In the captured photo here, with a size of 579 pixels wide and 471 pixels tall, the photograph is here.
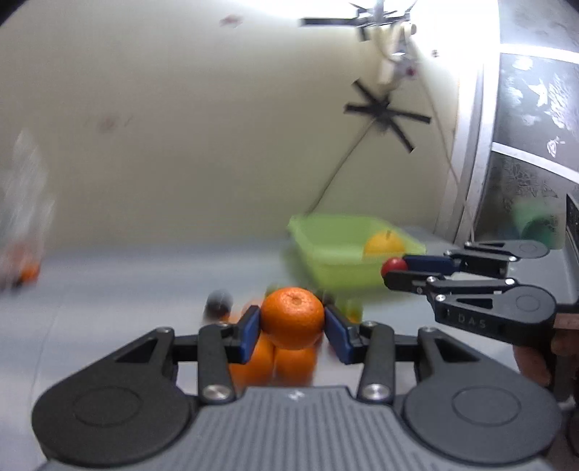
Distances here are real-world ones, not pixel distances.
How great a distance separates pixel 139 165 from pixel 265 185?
215 millimetres

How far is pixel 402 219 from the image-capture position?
1.965ft

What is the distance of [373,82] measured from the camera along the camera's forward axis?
0.427 meters

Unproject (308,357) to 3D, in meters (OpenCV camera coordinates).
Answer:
(0.010, 0.084, 0.200)

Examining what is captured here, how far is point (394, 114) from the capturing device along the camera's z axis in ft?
1.530

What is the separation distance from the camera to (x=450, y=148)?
562 millimetres

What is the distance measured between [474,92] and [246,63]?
20.83 inches

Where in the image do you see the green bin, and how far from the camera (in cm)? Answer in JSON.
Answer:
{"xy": [346, 250], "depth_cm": 46.1}

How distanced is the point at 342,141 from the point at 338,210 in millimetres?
136

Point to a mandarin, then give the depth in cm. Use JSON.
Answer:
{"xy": [292, 317], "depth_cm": 13.2}

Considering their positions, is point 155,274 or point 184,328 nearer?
point 184,328

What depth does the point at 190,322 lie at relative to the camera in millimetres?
259

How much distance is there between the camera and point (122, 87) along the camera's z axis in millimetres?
291

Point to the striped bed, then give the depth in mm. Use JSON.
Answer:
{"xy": [108, 289], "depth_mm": 290}

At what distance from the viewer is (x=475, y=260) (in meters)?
0.195

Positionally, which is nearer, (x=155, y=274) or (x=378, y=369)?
(x=378, y=369)

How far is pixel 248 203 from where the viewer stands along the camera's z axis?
45.5cm

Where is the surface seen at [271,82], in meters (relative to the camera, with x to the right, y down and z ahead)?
(-0.039, -0.269, 0.374)

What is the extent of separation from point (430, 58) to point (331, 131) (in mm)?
324

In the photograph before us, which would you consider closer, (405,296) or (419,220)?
(405,296)
